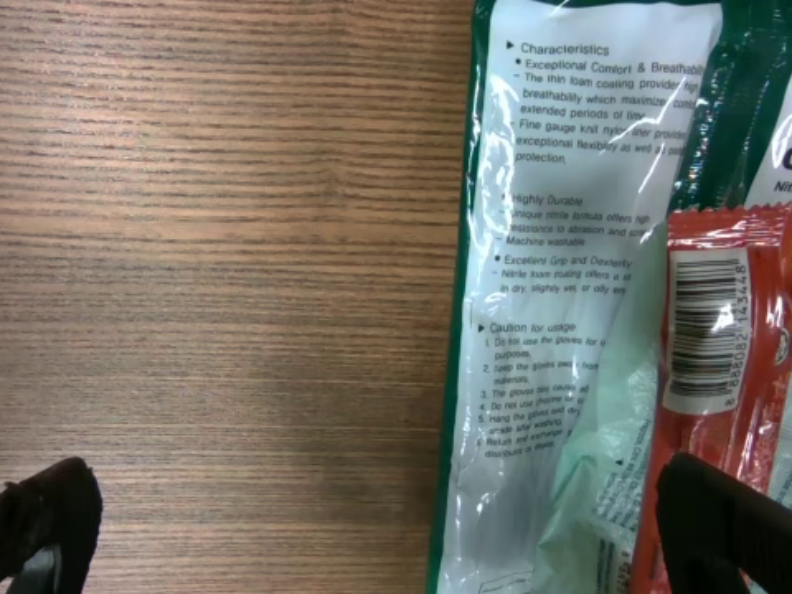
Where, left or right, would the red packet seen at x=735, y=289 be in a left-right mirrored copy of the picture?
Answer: Left.
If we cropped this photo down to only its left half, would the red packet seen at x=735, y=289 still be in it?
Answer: No.
